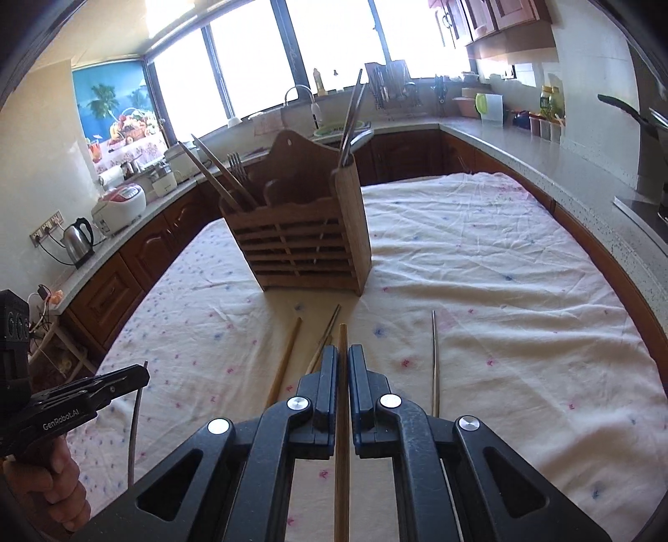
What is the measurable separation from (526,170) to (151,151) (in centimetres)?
232.5

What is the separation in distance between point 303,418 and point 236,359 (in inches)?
7.76

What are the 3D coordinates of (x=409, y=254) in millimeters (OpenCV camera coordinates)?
(87, -38, 306)

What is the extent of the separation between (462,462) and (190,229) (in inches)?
59.68

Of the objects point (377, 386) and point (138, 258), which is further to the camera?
point (138, 258)

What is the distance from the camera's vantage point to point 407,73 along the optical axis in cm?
108.8

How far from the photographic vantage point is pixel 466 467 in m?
0.046

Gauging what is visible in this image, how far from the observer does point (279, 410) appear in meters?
0.069

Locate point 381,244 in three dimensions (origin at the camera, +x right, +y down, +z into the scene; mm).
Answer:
(57, -55, 336)

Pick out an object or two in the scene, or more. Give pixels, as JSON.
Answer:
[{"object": "kitchen counter", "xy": [541, 144]}, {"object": "wooden chopstick", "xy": [342, 450]}, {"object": "kettle", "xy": [77, 242]}]

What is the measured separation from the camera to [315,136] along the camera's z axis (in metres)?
1.247

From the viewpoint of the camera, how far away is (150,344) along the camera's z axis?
28.2cm

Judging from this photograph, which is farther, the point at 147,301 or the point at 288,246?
the point at 147,301

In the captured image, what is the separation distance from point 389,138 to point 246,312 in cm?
111.0

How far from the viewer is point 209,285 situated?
14.22 inches

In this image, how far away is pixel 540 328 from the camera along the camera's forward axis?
0.585 ft

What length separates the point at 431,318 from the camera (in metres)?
0.224

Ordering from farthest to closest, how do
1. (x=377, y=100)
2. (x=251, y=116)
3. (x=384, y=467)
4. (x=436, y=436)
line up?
(x=251, y=116) → (x=377, y=100) → (x=384, y=467) → (x=436, y=436)
